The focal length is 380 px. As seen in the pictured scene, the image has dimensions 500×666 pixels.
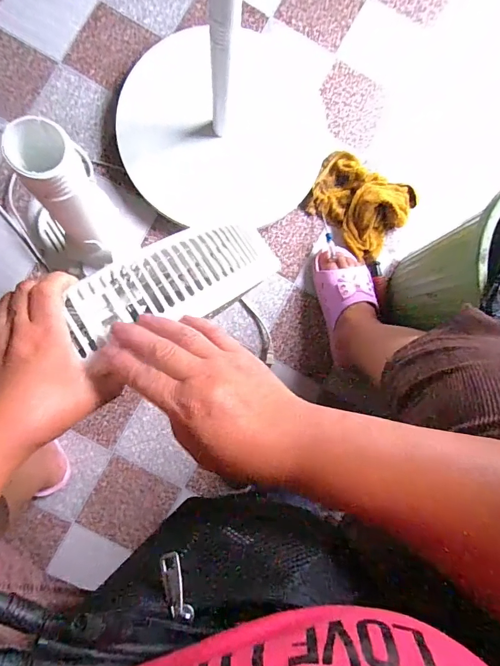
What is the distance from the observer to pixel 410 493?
9.73 inches

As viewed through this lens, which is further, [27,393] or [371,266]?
[371,266]

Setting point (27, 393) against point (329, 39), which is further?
point (329, 39)

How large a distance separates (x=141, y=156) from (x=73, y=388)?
50.6cm

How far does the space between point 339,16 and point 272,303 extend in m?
0.555

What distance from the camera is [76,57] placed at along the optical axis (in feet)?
2.256

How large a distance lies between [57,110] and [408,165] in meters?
0.648

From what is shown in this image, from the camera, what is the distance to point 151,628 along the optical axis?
23.7 centimetres

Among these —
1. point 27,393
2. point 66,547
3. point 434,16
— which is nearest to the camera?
point 27,393

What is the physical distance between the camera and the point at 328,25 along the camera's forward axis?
720 mm

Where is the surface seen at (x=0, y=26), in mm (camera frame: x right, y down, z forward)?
(-445, -546, 683)

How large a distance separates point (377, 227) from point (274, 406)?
54.8 cm

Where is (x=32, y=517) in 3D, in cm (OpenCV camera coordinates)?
(-36.5, 30.9, 64.4)

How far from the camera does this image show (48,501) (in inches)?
25.89

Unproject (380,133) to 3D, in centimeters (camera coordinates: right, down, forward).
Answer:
(24.6, -37.6, 72.3)

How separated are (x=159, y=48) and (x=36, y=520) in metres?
0.832

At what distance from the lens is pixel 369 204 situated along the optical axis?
66.9cm

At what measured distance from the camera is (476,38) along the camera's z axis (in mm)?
735

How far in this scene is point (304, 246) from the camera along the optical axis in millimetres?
716

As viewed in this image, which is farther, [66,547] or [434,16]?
[434,16]

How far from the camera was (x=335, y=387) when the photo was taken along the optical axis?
709 millimetres

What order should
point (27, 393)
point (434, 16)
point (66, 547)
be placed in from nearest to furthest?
point (27, 393) < point (66, 547) < point (434, 16)

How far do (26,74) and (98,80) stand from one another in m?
0.124
